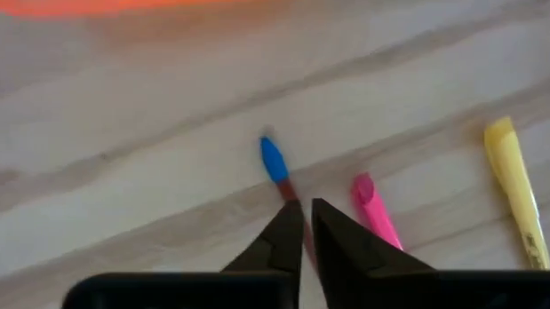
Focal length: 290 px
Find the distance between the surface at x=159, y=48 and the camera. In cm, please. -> 15.7 centimeters
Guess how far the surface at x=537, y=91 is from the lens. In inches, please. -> 6.1 inches
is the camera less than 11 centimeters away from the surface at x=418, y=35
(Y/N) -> N
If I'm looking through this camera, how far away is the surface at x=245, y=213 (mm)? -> 172 millimeters
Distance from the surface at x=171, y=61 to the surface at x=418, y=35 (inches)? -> 5.3 inches
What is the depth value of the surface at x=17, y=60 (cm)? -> 16.3 centimeters
